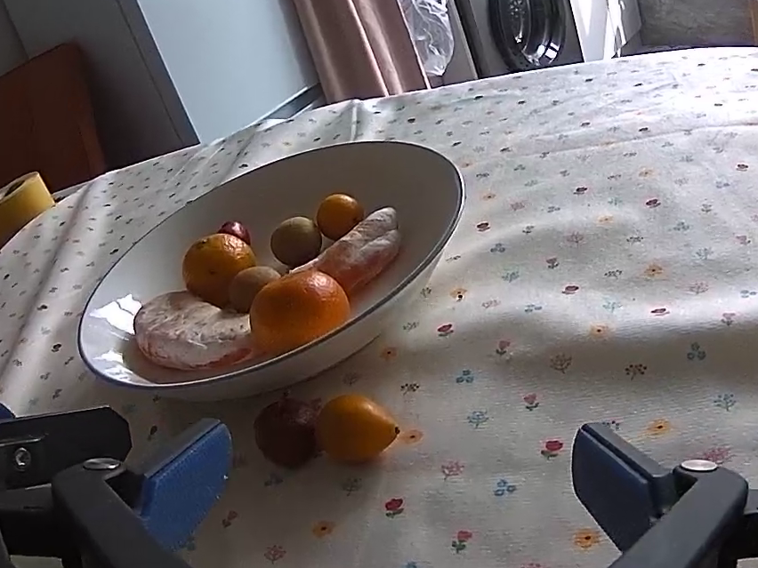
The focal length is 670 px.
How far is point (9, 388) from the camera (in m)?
0.34
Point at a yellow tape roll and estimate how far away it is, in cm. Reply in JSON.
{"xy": [17, 204], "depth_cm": 60.0}
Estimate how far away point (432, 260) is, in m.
0.26
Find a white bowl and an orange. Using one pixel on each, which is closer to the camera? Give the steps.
White bowl: at (403, 175), depth ≈ 35.4 cm
Orange: at (299, 308), depth ≈ 26.1 cm
Compare the depths: 26.1 < 35.4
Answer: orange
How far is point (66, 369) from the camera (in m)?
0.36
